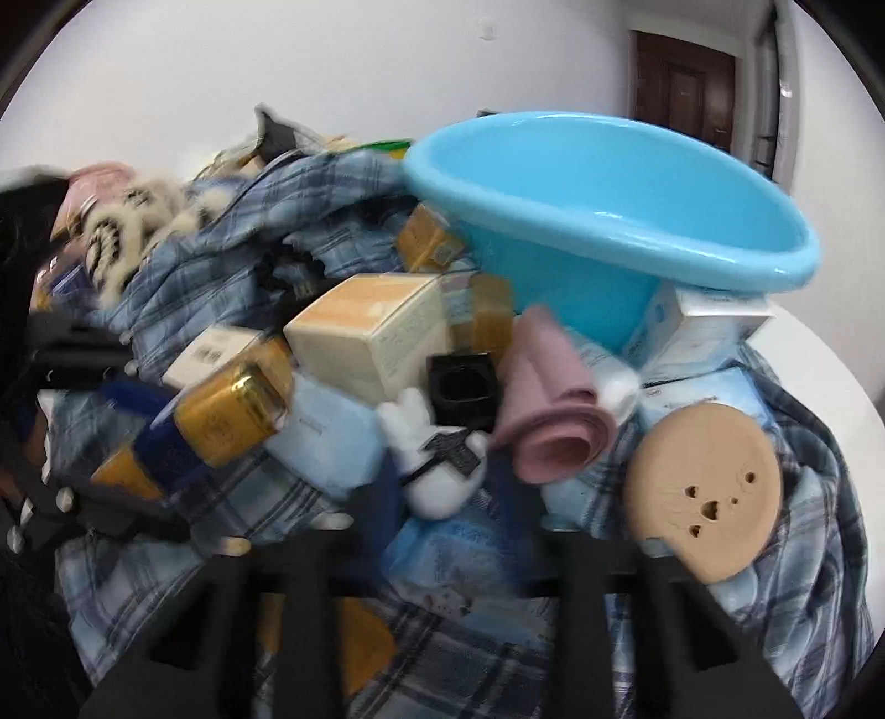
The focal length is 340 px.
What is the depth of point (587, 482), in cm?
14.7
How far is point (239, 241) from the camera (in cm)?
24.6
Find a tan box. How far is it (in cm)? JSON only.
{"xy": [366, 338], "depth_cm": 13.1}
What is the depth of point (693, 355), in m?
0.128
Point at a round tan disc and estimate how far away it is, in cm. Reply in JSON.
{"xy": [702, 488], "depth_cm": 10.4}
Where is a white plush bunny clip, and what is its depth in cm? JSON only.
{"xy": [441, 490], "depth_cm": 11.2}
